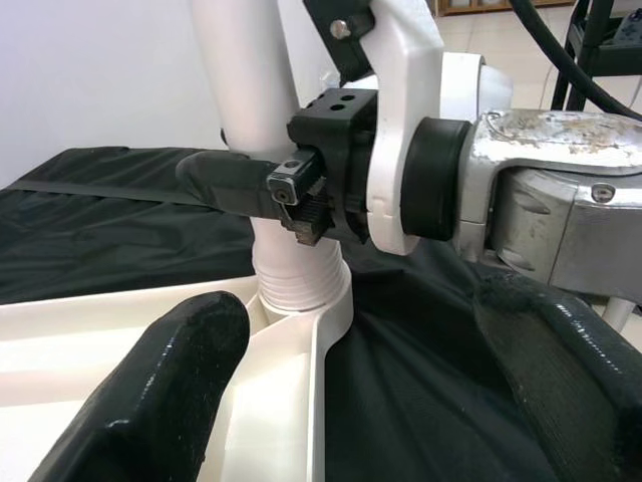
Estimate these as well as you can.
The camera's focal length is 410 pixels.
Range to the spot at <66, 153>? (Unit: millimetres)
Roughly 532 millimetres from the viewpoint.
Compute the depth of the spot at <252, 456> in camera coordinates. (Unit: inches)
About 7.2 inches from the camera.
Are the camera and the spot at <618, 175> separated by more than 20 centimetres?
no
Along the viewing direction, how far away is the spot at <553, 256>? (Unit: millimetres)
Around 127 millimetres.
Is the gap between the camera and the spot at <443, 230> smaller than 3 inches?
no
